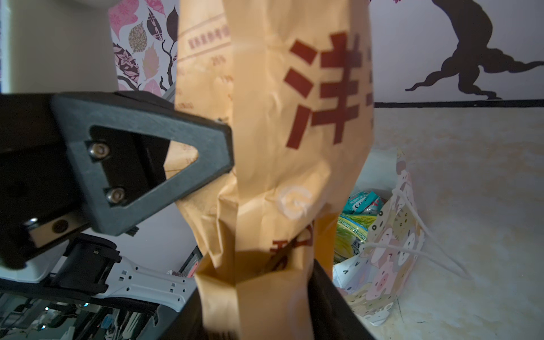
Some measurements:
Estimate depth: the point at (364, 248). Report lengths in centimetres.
around 20.3 cm
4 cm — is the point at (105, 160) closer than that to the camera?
no
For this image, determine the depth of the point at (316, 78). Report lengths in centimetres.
around 5.0 cm
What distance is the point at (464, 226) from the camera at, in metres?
around 0.359 m
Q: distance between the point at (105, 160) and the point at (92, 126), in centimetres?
around 1.5 cm
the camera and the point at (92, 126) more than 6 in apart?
no
